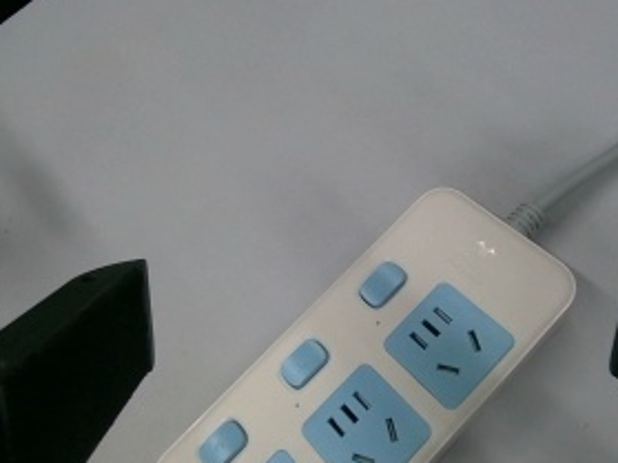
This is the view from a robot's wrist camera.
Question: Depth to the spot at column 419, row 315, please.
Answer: roughly 17.7 cm

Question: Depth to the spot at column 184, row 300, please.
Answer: roughly 24.5 cm

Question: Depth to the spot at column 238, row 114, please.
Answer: roughly 29.1 cm

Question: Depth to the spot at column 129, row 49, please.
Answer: roughly 35.0 cm

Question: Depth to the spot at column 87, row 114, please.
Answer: roughly 33.2 cm

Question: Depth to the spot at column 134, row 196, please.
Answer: roughly 28.7 cm

